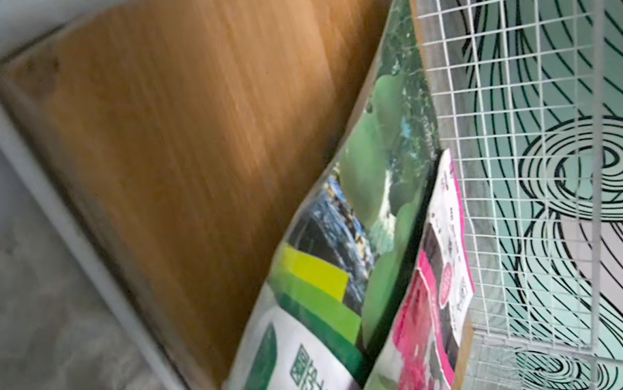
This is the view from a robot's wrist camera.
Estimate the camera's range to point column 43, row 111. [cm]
7.6 cm

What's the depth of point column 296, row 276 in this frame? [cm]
12.6 cm

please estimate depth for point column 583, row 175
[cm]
43.4 cm

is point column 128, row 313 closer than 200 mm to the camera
yes

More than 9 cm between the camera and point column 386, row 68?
yes

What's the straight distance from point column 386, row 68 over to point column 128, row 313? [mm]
124 mm

